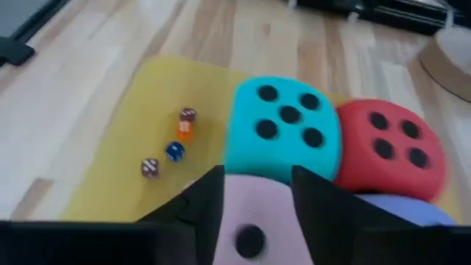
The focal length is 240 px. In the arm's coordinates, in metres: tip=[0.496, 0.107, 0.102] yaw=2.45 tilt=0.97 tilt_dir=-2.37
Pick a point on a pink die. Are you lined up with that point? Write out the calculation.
Pink die: at (253, 220)
Spot straight below the gripper: (247, 197)
Gap right in the picture: about 0.004 m
Gap up in the picture: about -0.012 m
Picture right, in the arm's axes = (cos(yaw), sin(yaw)) = (cos(2.45), sin(2.45)) = (-0.770, 0.638)
Picture up, in the arm's axes = (-sin(yaw), cos(yaw)) = (-0.638, -0.770)
Move = gap right * picture right + gap up * picture up = 0.004 * (-0.770, 0.638) + (-0.012) * (-0.638, -0.770) = (0.005, 0.012) m
New position = tip + move = (0.496, 0.107) + (0.005, 0.012) = (0.501, 0.119) m
Distance to move = sqrt(0.005^2 + 0.012^2) = 0.013 m
Lined up (within 0.02 m)? 0.013 < 0.02, so yes
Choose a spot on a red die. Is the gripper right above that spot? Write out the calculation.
Red die: at (389, 150)
Spot straight below the gripper: (247, 197)
Gap right in the picture: about 0.103 m
Gap up in the picture: about 0.039 m
Picture right, in the arm's axes = (cos(yaw), sin(yaw)) = (cos(2.45), sin(2.45)) = (-0.770, 0.638)
Picture up, in the arm's axes = (-sin(yaw), cos(yaw)) = (-0.638, -0.770)
Move = gap right * picture right + gap up * picture up = 0.103 * (-0.770, 0.638) + 0.039 * (-0.638, -0.770) = (-0.104, 0.036) m
New position = tip + move = (0.496, 0.107) + (-0.104, 0.036) = (0.392, 0.143) m
Distance to move = sqrt((-0.104)^2 + 0.036^2) = 0.110 m
Lined up (within 0.02 m)? 0.110 >= 0.02, so no
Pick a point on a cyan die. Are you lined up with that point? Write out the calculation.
Cyan die: at (286, 140)
Spot straight below the gripper: (247, 197)
Gap right in the picture: about 0.028 m
Gap up in the picture: about 0.040 m
Picture right, in the arm's axes = (cos(yaw), sin(yaw)) = (cos(2.45), sin(2.45)) = (-0.770, 0.638)
Picture up, in the arm's axes = (-sin(yaw), cos(yaw)) = (-0.638, -0.770)
Move = gap right * picture right + gap up * picture up = 0.028 * (-0.770, 0.638) + 0.040 * (-0.638, -0.770) = (-0.047, -0.013) m
New position = tip + move = (0.496, 0.107) + (-0.047, -0.013) = (0.449, 0.094) m
Distance to move = sqrt((-0.047)^2 + (-0.013)^2) = 0.049 m
Lined up (within 0.02 m)? 0.049 >= 0.02, so no
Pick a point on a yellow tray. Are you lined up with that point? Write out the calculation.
Yellow tray: at (147, 103)
Spot straight below the gripper: (247, 197)
Gap right in the picture: about -0.090 m
Gap up in the picture: about 0.124 m
Picture right, in the arm's axes = (cos(yaw), sin(yaw)) = (cos(2.45), sin(2.45)) = (-0.770, 0.638)
Picture up, in the arm's axes = (-sin(yaw), cos(yaw)) = (-0.638, -0.770)
Move = gap right * picture right + gap up * picture up = -0.090 * (-0.770, 0.638) + 0.124 * (-0.638, -0.770) = (-0.010, -0.153) m
New position = tip + move = (0.496, 0.107) + (-0.010, -0.153) = (0.486, -0.046) m
Distance to move = sqrt((-0.010)^2 + (-0.153)^2) = 0.153 m
Lined up (within 0.02 m)? 0.153 >= 0.02, so no
